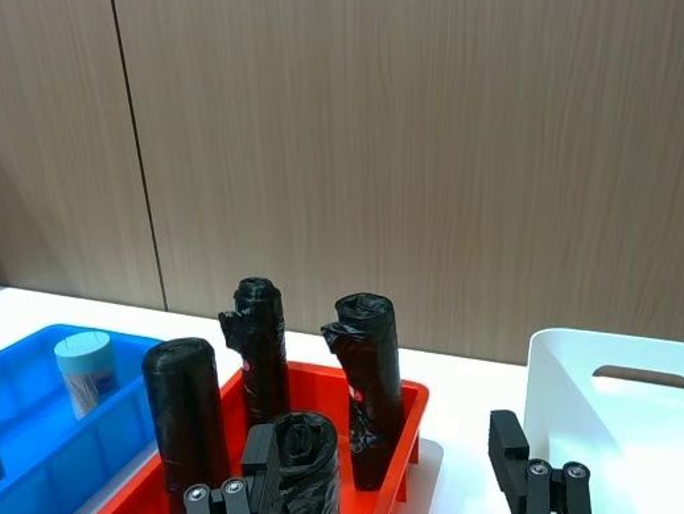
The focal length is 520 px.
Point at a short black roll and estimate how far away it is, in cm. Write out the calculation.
Location: (181, 378)
Edge pixels: (160, 450), (224, 440)
Span in pixels = √((224 - 160)² + (450 - 440)²) = 65 px
Real span ≈ 4.1 cm
Depth = focal length × real span / span in pixels = 520 × 4.1 / 65 = 32.8 cm
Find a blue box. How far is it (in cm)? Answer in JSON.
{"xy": [58, 457], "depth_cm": 39.1}
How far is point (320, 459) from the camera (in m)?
0.244
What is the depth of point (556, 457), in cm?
47.6
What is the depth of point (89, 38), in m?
0.640
